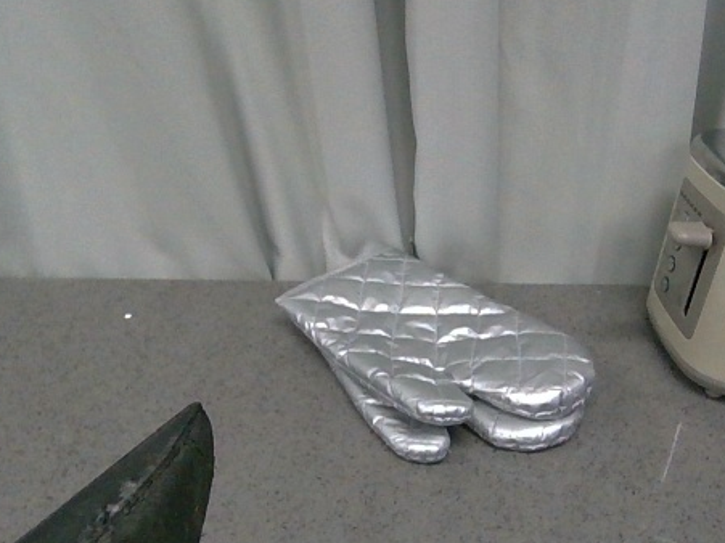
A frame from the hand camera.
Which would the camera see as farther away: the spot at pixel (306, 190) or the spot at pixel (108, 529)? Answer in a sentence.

The spot at pixel (306, 190) is more distant.

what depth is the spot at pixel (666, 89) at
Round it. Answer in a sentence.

That's 56 cm.

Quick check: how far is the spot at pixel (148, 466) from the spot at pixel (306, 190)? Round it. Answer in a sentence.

My estimate is 58 cm.

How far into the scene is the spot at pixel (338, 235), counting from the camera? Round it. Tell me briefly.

Around 66 cm.

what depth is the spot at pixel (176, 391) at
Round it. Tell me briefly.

Estimated at 54 cm.

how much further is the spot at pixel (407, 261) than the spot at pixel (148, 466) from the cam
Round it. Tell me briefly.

Close to 56 cm.

